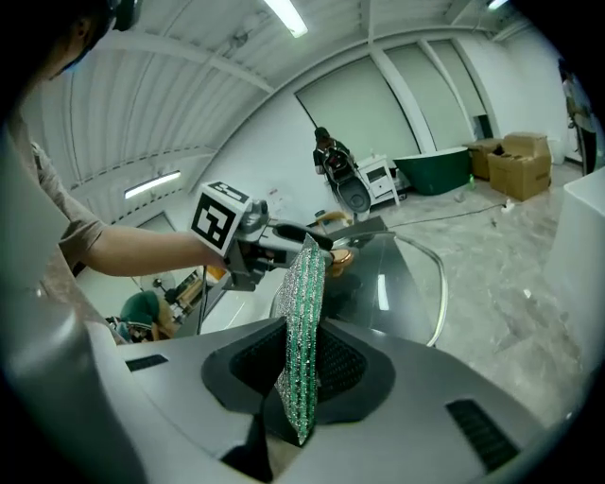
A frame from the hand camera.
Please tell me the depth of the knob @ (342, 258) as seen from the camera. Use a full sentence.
The distance from the camera to the knob @ (342, 258) is 0.185 meters.
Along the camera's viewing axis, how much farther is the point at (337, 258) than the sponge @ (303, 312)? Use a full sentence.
With the sponge @ (303, 312) set to zero depth, the point at (337, 258) sits at 0.110 meters.
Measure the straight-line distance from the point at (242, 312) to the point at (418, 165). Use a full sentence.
The vector from the point at (242, 312) to the point at (418, 165) has a length of 2.511 meters.
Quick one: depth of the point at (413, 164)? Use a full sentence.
The estimated depth of the point at (413, 164) from the camera is 1.542 meters.
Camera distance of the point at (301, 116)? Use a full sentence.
The point at (301, 116) appears at a camera distance of 2.081 meters.
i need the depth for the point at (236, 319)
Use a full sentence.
The distance from the camera to the point at (236, 319) is 0.477 meters.
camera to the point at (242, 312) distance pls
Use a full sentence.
The point at (242, 312) appears at a camera distance of 0.504 meters.
